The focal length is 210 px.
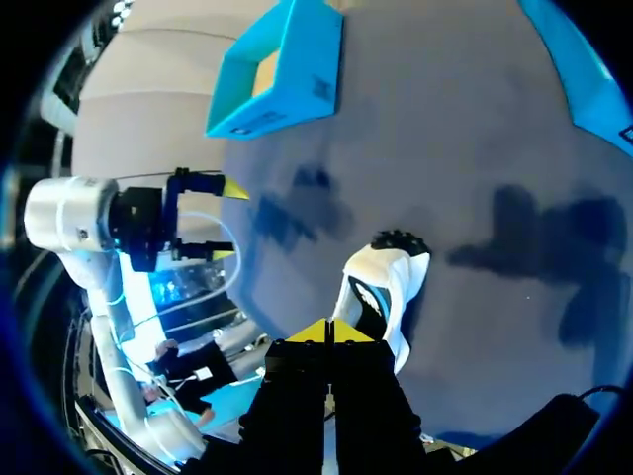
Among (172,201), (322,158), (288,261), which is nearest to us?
(172,201)

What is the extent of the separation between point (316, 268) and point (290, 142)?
288mm

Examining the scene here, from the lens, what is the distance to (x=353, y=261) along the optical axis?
22.8cm

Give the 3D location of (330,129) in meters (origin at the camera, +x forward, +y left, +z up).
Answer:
(0.349, 0.000, 0.214)

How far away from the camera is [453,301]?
0.256 m

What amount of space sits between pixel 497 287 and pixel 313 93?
1.341 feet

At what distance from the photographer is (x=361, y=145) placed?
31.6 centimetres

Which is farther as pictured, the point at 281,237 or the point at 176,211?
the point at 281,237

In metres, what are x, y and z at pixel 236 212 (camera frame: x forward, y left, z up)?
(0.658, 0.322, 0.106)

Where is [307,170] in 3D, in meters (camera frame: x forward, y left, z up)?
(0.408, 0.049, 0.149)

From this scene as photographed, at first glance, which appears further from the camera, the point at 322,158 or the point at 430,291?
the point at 322,158

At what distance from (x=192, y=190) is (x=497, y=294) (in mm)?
414

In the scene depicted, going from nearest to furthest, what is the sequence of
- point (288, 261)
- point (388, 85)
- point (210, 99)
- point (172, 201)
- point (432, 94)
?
point (172, 201) < point (432, 94) < point (388, 85) < point (288, 261) < point (210, 99)

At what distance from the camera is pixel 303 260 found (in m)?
0.456

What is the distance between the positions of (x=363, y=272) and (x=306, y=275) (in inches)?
10.26

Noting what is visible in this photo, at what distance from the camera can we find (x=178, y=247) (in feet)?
0.777

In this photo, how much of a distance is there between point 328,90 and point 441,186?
26.1cm

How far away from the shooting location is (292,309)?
0.518 m

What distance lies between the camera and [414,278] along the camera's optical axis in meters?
0.261

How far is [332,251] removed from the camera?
1.293 feet

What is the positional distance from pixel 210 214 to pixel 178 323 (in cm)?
105.7

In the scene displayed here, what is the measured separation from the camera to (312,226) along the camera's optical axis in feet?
1.383

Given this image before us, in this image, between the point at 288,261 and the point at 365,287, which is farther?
the point at 288,261
